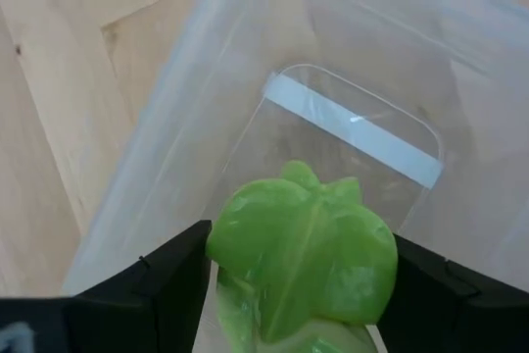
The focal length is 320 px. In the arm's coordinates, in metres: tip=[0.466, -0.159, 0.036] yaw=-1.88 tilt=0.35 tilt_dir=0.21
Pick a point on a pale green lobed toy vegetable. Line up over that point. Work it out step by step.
Pale green lobed toy vegetable: at (303, 260)
Spot straight below the gripper: (280, 232)
Error right in the picture: about 0.008 m
Error up in the picture: about 0.001 m
Picture right, in the arm's axes = (cos(yaw), sin(yaw)) = (cos(-1.88), sin(-1.88)) = (-0.304, -0.953)
Picture up, in the arm's axes = (-sin(yaw), cos(yaw)) = (0.953, -0.304)
Move = error right * picture right + error up * picture up = 0.008 * (-0.304, -0.953) + 0.001 * (0.953, -0.304) = (-0.001, -0.008) m
New position = tip + move = (0.466, -0.159) + (-0.001, -0.008) = (0.465, -0.167) m
Length of the move = sqrt((-0.001)^2 + (-0.008)^2) = 0.008 m
Already lined up (within 0.02 m)? 0.008 < 0.02, so yes
